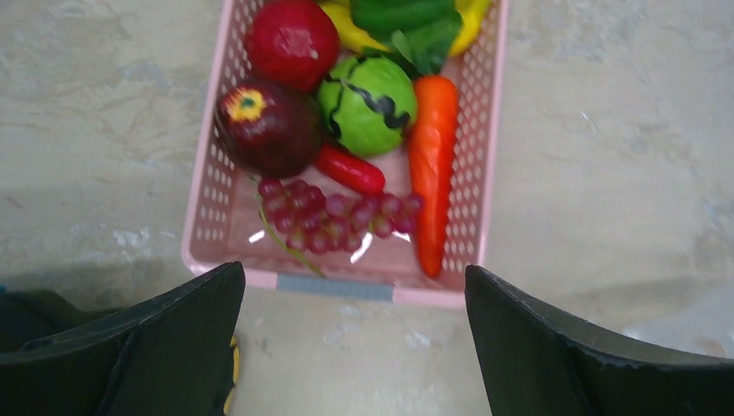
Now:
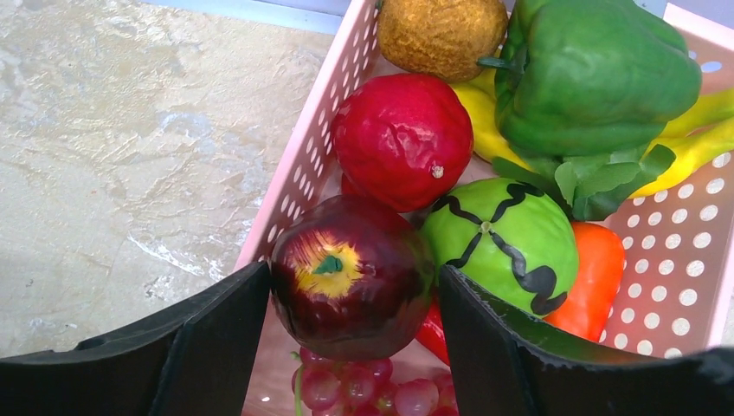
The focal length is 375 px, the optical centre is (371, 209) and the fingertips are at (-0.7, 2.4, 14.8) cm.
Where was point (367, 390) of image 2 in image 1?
[305, 201]
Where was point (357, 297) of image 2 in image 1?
[267, 119]
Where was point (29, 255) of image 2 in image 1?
[56, 185]
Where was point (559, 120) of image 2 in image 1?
[378, 4]
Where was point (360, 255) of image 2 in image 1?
[263, 95]
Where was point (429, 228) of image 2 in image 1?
[318, 96]
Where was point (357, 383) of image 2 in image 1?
[297, 198]
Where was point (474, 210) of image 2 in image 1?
[338, 75]
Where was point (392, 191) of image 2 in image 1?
[290, 74]
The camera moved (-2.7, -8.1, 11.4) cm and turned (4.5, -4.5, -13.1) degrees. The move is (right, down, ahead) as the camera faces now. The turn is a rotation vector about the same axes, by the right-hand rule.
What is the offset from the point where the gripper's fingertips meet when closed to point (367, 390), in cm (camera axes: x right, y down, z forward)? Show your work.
Match in image 1: (305, 201)
Lens distortion: small
Corrected for the turn = (305, 201) rotated by (-4.5, 4.5, 13.1) degrees = (335, 219)
Shift in y = 219 - 390 = -171 px
Pixels from centre = 219 - 209 = 10 px
Depth = (focal length * move down - pixels from centre * move ahead) / shift = (375 * (-8.1) - 10 * 11.4) / (-171) = (-3037.5 - 114) / (-171) = -3151.5 / (-171) = 18.4 cm
Right of the camera = (x - centre x) * depth / focal length = (367 - 371) * 18.4 / 375 = -0.2 cm
Down from the camera = (y - centre y) * depth / focal length = (390 - 209) * 18.4 / 375 = 8.9 cm
From the fingertips = (right, down, depth) - fingertips = (-0.2, 8.9, 18.4) - (-0.7, 2.4, 14.8) = (0.5, 6.5, 3.6) cm
Between the fingers? no
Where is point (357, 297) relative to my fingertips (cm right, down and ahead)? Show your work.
Match in image 1: (267, 119)
Lens distortion: small
Corrected for the turn = (267, 119) rotated by (-4.5, 4.5, 13.1) degrees = (318, 133)
Shift in y = 133 - 297 = -164 px
Pixels from centre = 133 - 209 = -76 px
Depth = (focal length * move down - pixels from centre * move ahead) / shift = (375 * (-8.1) - (-76) * 11.4) / (-164) = (-3037.5 - (-866.4)) / (-164) = -2171.1 / (-164) = 13.2 cm
Right of the camera = (x - centre x) * depth / focal length = (357 - 371) * 13.2 / 375 = -0.5 cm
Down from the camera = (y - centre y) * depth / focal length = (297 - 209) * 13.2 / 375 = 3.1 cm
From the fingertips = (right, down, depth) - fingertips = (-0.5, 3.1, 13.2) - (-0.7, 2.4, 14.8) = (0.2, 0.7, -1.6) cm
Between the fingers? yes
